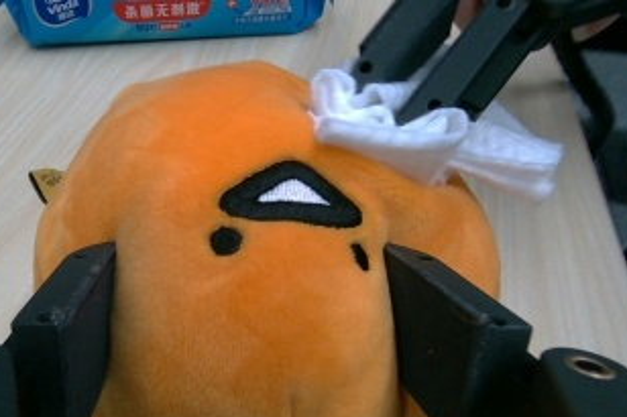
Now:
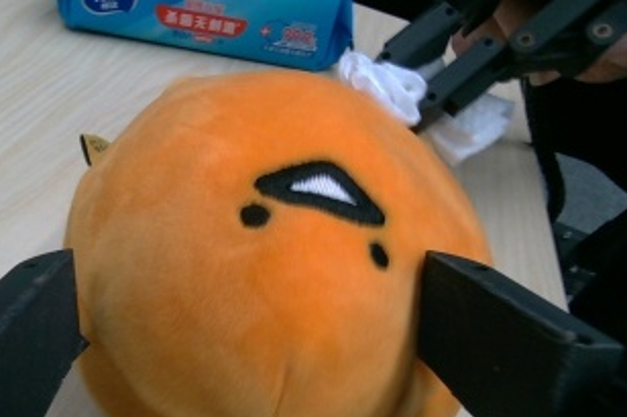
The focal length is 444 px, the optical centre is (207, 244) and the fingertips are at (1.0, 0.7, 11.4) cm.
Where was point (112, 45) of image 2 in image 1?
[80, 54]
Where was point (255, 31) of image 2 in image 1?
[221, 6]
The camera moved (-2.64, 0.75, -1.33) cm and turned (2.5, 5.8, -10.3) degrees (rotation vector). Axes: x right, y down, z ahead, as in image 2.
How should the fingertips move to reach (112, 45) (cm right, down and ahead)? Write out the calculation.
Same point in image 1: (80, 54)
Lens distortion: small
Without the rotation = (80, 54) rotated by (-2.5, -5.8, 10.3) degrees = (68, 47)
Parallax in x = 68 − 112 = -44 px
Pixels from centre = 68 − 207 = -139 px
Depth = (focal length × move right − pixels from centre × move ahead) / parallax = (444 × (-2.64) − (-139) × (-1.33)) / (-44) = (-1172.16 − 184.87) / (-44) = -1357.03 / (-44) = 30.8 cm
Right of the camera = (x − centre x) × depth / focal length = (112 − 207) × 30.8 / 444 = -6.6 cm
Down from the camera = (y − centre y) × depth / focal length = (45 − 244) × 30.8 / 444 = -13.8 cm
Offset = (right, down, depth) − fingertips = (-6.6, -13.8, 30.8) − (1.0, 0.7, 11.4) = (-7.6, -14.5, 19.4) cm
Between the fingers? no
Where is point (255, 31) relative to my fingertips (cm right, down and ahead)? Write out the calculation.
Same point in image 1: (221, 6)
Lens distortion: small
Without the rotation = (221, 6) rotated by (-2.5, -5.8, 10.3) degrees = (216, 33)
Parallax in x = 216 − 255 = -39 px
Pixels from centre = 216 − 207 = 9 px
Depth = (focal length × move right − pixels from centre × move ahead) / parallax = (444 × (-2.64) − 9 × (-1.33)) / (-39) = (-1172.16 − (-11.97)) / (-39) = -1160.19 / (-39) = 29.7 cm
Right of the camera ≈ 3.2 cm
Down from the camera ≈ -14.4 cm
Offset = (right, down, depth) − fingertips = (3.2, -14.4, 29.7) − (1.0, 0.7, 11.4) = (2.2, -15.1, 18.3) cm
Between the fingers? no
